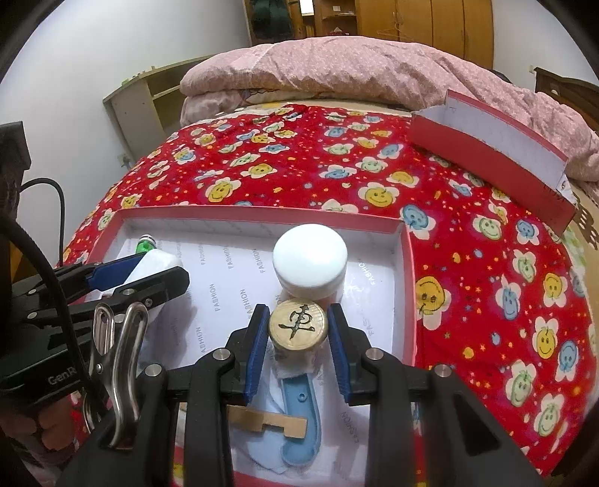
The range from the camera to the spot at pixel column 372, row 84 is 449 mm.
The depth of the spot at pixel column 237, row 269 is 173 mm.
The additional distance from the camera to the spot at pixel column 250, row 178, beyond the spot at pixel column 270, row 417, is 142 mm.
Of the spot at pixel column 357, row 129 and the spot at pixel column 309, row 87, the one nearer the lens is the spot at pixel column 357, row 129.
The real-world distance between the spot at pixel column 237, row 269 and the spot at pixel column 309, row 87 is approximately 565 mm.
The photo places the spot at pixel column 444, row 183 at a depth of 212 mm.
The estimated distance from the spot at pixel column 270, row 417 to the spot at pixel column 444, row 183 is 266 mm.
